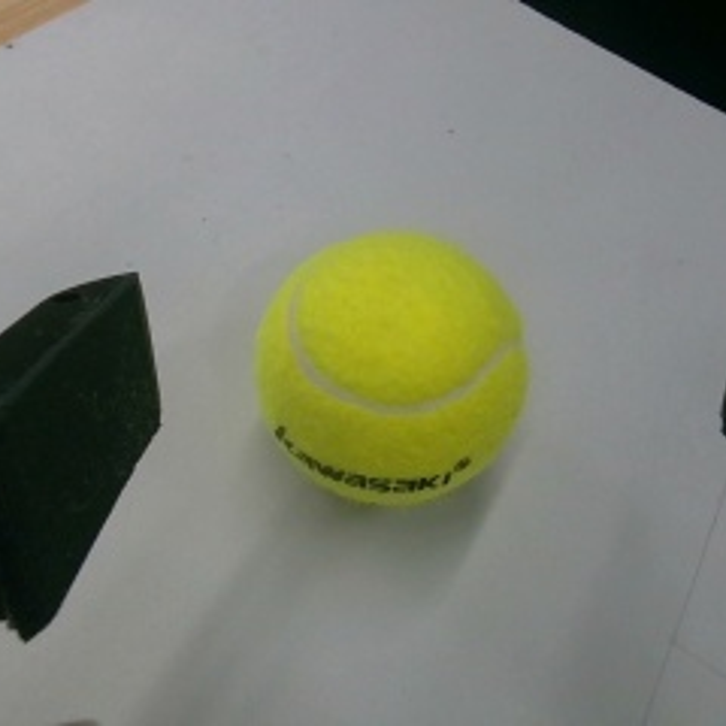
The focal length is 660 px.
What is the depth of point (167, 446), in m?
0.176
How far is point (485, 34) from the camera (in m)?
0.313
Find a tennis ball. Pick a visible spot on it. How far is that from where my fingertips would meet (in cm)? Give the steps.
Where the fingertips would meet: pixel (456, 374), depth ≈ 11.2 cm
Tennis ball: pixel (391, 367), depth ≈ 13.2 cm
Ahead = object depth − fingertip depth = 13.2 − 11.2 = 2.0 cm
Right of the fingertips ≈ -1.1 cm
Down from the fingertips ≈ -0.1 cm
Distance = √(ahead² + right² + down²) = √(2.0² + (-1.1)² + (-0.1)²) = 2.3 cm
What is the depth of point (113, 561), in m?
0.159
